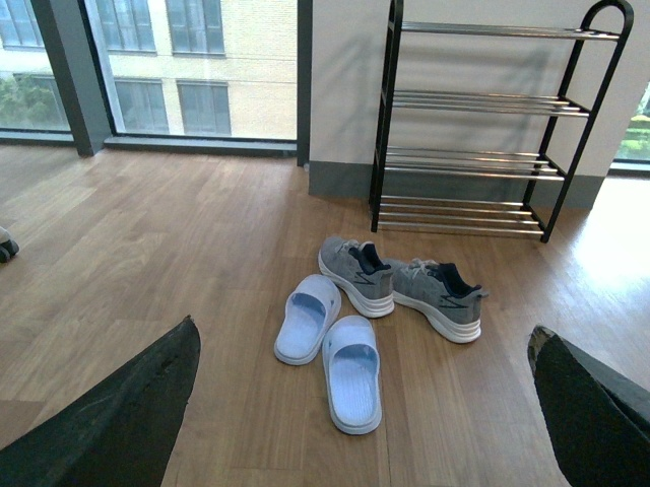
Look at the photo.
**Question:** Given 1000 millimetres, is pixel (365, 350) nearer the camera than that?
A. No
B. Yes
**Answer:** B

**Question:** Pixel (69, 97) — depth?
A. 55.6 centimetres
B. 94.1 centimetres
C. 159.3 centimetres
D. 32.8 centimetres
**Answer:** C

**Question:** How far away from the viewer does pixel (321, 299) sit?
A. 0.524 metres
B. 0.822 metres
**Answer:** B

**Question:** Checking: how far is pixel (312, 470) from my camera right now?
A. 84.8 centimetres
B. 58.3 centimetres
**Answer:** B

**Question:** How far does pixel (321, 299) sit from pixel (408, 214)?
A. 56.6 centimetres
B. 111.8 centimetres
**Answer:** A

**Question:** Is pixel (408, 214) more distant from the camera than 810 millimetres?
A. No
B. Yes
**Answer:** B

